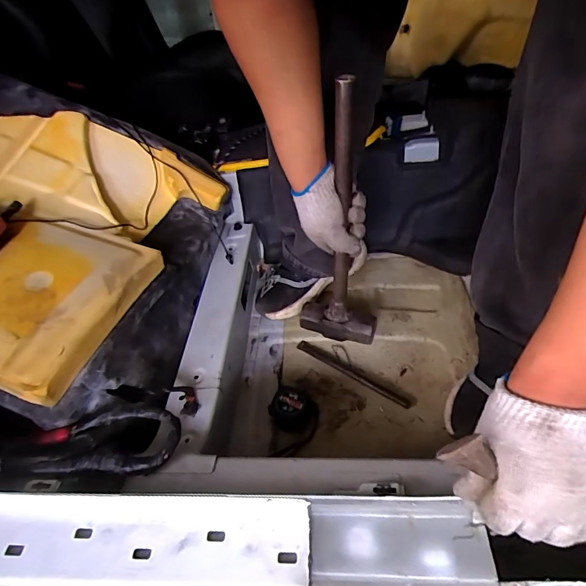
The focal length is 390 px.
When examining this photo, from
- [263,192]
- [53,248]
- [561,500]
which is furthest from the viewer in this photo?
[263,192]

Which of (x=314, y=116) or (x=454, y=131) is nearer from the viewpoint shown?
(x=314, y=116)

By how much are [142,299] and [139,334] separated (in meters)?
0.055

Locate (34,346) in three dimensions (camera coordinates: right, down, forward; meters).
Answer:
(-0.329, 0.068, 0.501)

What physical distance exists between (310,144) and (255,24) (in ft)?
0.463

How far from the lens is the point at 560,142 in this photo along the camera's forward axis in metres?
0.376

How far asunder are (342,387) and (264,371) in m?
0.144

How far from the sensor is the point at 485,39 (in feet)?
2.773

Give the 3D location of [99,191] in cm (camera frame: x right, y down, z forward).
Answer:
(-34.2, -18.0, 69.6)

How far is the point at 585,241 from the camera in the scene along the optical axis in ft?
0.964

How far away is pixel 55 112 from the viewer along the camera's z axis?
68.8 cm

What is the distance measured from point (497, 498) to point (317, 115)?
441 millimetres

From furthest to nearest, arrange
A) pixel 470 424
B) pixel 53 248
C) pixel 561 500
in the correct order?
pixel 53 248 > pixel 470 424 > pixel 561 500

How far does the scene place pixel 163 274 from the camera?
0.662m

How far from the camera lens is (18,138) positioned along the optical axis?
67.4 centimetres

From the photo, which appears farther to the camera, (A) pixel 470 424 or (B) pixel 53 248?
(B) pixel 53 248

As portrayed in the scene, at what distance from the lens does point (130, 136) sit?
73.7cm

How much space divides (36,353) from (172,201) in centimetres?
37.8

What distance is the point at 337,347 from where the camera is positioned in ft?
2.354

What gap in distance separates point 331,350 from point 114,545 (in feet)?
1.401

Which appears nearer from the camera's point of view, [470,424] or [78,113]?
[470,424]

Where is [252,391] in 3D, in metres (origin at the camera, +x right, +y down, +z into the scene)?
(-0.070, 0.169, 0.671)

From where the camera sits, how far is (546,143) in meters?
0.388
